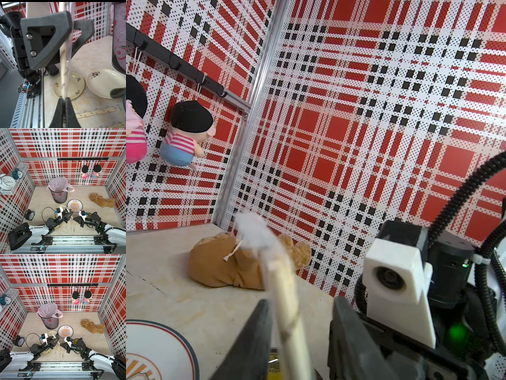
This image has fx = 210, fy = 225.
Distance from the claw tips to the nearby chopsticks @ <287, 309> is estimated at 3 centimeters.
